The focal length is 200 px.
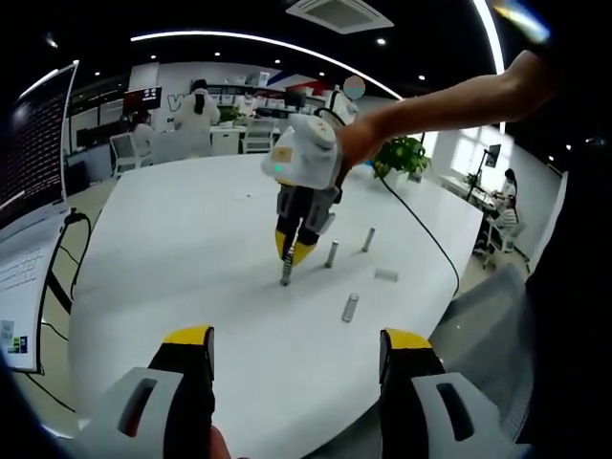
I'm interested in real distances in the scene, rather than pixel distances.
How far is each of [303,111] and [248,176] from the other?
5339mm

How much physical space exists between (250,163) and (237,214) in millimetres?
534

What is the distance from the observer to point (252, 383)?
185 millimetres

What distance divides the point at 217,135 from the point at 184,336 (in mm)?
3096

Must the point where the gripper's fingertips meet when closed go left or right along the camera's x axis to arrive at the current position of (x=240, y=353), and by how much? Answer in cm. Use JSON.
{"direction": "left", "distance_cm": 7.9}

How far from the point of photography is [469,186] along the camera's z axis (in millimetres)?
2871

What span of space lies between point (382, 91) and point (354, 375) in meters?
6.985

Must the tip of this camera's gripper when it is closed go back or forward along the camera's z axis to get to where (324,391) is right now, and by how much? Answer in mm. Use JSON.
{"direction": "forward", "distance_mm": 73}

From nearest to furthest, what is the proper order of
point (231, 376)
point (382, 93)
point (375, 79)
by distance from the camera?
1. point (231, 376)
2. point (375, 79)
3. point (382, 93)

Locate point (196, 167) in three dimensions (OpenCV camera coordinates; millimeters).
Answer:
(-475, -324, 795)

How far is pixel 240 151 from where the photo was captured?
111.73 inches

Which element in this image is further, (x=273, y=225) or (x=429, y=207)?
(x=429, y=207)

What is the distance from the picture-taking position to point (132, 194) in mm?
515

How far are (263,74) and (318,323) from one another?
6363 millimetres

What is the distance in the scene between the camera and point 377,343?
0.829ft

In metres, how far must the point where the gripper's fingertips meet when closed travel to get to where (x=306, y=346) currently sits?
0.149

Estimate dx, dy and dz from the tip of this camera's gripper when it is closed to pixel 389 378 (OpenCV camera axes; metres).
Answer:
(0.035, 0.002, -0.050)

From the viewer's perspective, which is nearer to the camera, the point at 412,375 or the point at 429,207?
the point at 412,375

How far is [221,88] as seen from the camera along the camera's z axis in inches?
158.93

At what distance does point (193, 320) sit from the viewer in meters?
0.237

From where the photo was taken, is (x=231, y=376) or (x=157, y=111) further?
(x=157, y=111)

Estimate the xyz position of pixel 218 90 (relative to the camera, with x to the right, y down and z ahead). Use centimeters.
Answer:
(-221.2, -400.2, 402.7)

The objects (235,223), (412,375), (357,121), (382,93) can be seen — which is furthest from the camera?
(382,93)

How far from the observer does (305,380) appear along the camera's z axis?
199 millimetres

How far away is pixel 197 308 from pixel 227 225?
23.4cm

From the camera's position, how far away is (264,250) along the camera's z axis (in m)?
0.395

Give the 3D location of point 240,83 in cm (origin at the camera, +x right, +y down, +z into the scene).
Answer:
(-167.2, -431.9, 421.9)
